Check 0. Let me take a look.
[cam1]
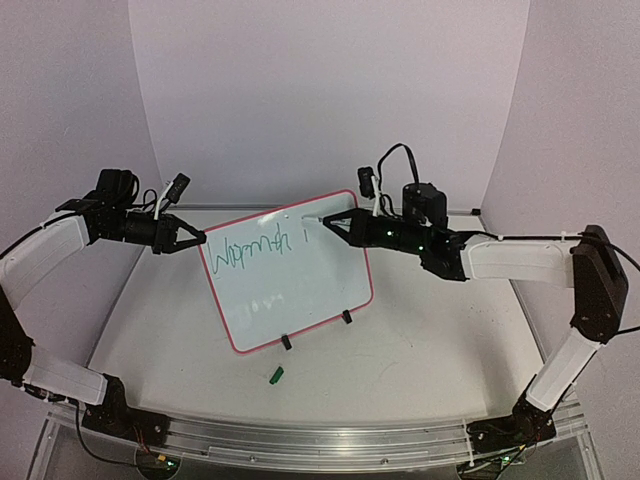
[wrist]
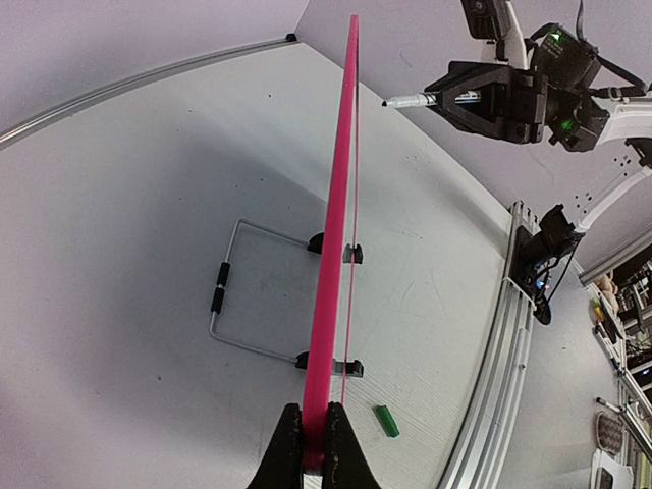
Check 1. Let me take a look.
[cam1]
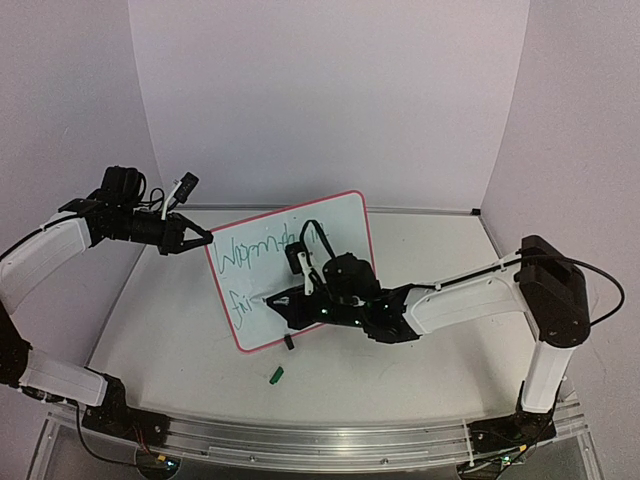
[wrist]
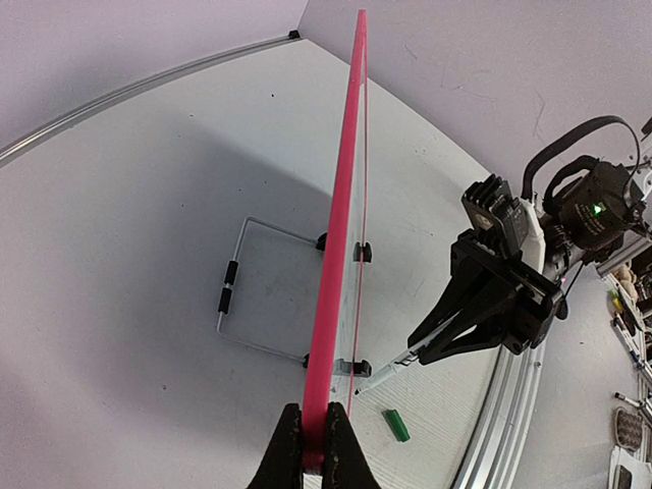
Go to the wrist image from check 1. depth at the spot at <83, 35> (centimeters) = 36.3
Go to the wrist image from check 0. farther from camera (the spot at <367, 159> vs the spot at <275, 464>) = spot at <367, 159>
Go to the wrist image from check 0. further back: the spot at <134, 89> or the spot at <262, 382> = spot at <134, 89>
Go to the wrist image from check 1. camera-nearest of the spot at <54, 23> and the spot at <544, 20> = spot at <54, 23>
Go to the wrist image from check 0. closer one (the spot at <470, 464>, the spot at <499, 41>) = spot at <499, 41>
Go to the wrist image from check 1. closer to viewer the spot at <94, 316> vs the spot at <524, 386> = spot at <94, 316>
